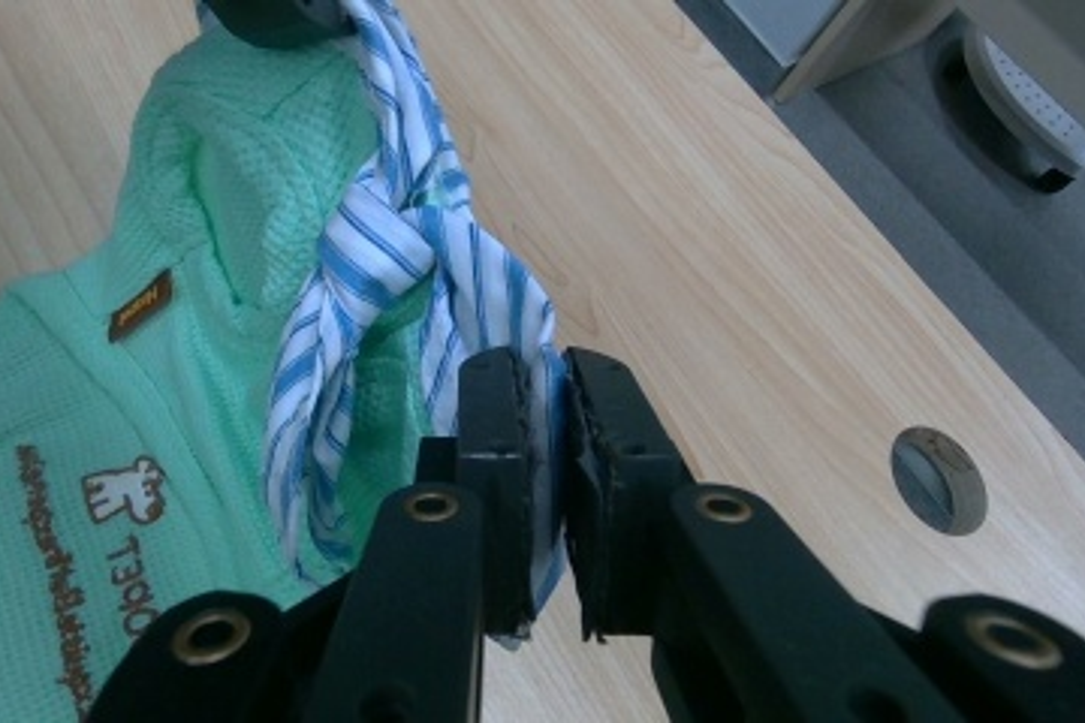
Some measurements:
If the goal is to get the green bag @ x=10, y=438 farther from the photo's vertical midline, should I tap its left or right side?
right
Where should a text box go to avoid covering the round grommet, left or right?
left
